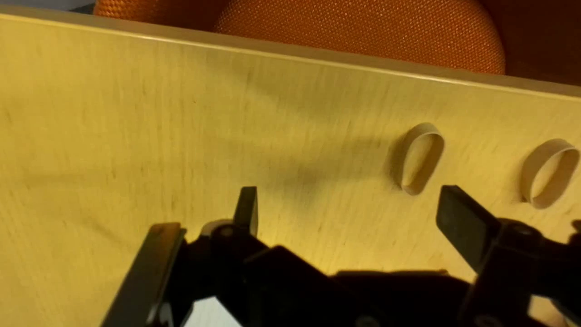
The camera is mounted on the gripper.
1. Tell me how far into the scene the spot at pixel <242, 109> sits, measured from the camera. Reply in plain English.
Seen from the camera, the spot at pixel <242, 109> lies at a depth of 22.1 centimetres.
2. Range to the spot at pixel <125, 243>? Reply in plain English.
The distance from the camera to the spot at pixel <125, 243> comes out to 29.5 centimetres.
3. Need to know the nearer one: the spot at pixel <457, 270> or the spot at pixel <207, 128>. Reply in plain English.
Of the spot at pixel <457, 270> and the spot at pixel <207, 128>, nearest the camera position is the spot at pixel <207, 128>.
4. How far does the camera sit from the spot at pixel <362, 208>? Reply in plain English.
The distance between the lens and the spot at pixel <362, 208> is 26.2 centimetres.
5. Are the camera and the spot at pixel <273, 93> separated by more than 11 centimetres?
yes
